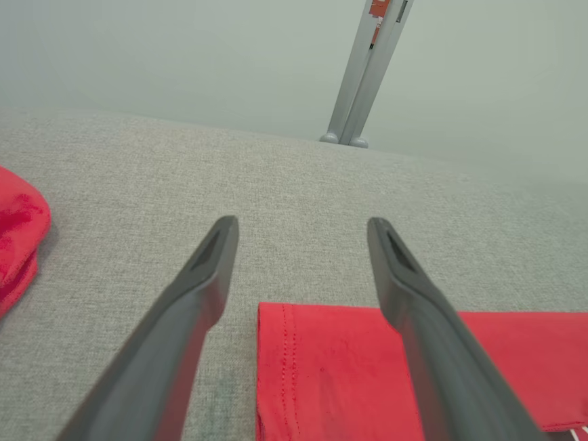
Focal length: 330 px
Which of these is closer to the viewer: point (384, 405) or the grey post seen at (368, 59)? Point (384, 405)
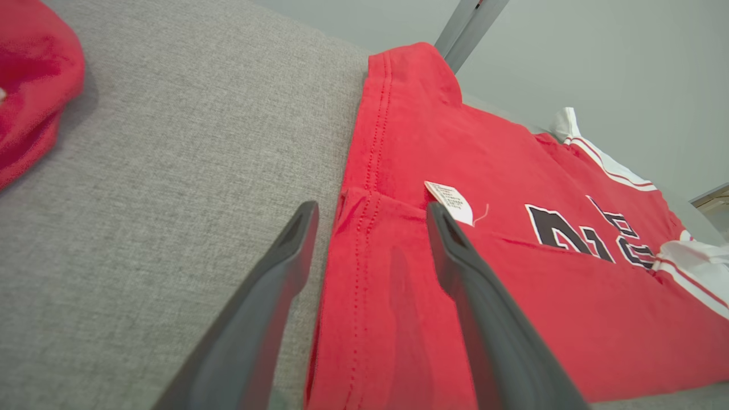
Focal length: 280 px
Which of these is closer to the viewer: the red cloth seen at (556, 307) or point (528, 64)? The red cloth seen at (556, 307)
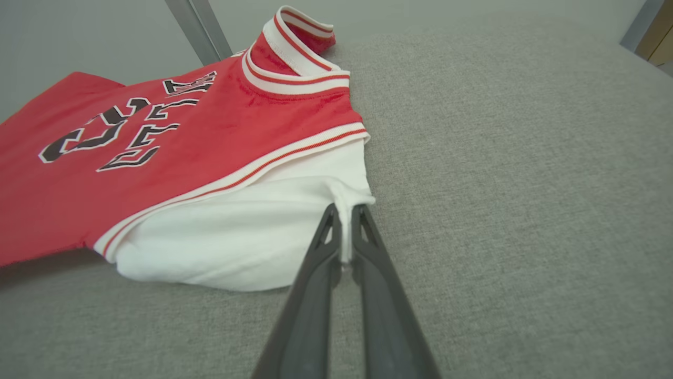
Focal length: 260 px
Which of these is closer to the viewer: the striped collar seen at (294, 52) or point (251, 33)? The striped collar seen at (294, 52)
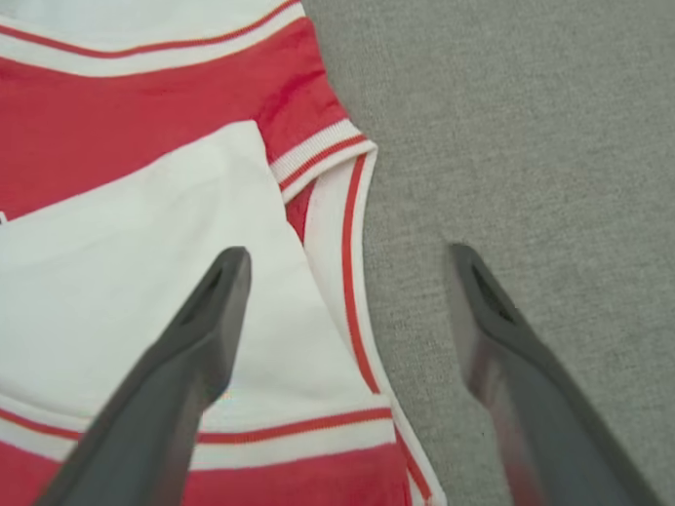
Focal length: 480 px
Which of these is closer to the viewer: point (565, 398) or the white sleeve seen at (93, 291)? Point (565, 398)
